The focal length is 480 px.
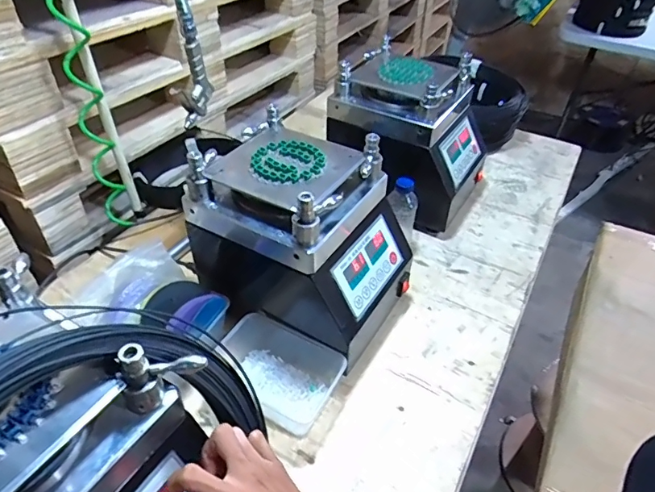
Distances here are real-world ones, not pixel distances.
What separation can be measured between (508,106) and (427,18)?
171.1 centimetres

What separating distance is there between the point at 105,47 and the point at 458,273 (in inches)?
37.36

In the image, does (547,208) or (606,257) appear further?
(606,257)

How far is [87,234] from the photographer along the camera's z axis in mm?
1016

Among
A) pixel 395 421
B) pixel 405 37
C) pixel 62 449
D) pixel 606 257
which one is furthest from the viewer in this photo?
pixel 405 37

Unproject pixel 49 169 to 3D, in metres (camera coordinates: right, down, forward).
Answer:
(-0.531, -0.145, 0.908)

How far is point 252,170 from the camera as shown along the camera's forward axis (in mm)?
659

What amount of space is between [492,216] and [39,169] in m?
0.938

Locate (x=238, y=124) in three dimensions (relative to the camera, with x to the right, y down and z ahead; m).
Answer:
(-0.273, -0.370, 1.451)

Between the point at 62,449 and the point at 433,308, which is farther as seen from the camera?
the point at 433,308

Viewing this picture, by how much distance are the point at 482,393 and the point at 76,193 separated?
0.854 metres

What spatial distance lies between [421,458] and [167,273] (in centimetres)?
46.2

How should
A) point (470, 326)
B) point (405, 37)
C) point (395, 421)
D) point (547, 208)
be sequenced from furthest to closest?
1. point (405, 37)
2. point (547, 208)
3. point (470, 326)
4. point (395, 421)

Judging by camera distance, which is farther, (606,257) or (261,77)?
(261,77)

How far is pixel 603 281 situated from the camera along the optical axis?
114.8 cm

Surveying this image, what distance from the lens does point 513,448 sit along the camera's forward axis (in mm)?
1521

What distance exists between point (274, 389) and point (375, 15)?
184.2cm

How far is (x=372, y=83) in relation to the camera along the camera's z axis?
2.979 ft

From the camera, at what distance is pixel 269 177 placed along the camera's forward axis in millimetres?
643

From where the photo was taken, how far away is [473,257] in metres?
0.948

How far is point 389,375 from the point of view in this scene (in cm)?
73.8

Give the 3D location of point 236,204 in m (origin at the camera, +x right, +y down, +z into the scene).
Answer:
(-0.128, -0.058, 0.666)

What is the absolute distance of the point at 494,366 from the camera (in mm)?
753
